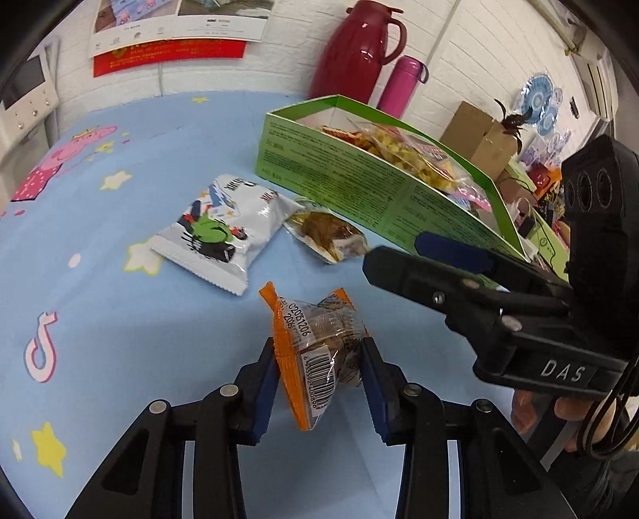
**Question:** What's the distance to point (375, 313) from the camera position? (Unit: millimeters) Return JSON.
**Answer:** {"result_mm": 172}

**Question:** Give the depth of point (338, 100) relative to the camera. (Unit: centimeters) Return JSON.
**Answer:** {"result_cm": 30.2}

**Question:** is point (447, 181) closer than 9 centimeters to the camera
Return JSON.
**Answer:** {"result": false}

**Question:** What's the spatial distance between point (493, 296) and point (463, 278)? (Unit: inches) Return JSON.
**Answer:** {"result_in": 0.6}

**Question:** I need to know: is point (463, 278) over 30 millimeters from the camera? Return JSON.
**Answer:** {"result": true}

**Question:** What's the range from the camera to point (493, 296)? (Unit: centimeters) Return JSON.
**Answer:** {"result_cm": 6.9}

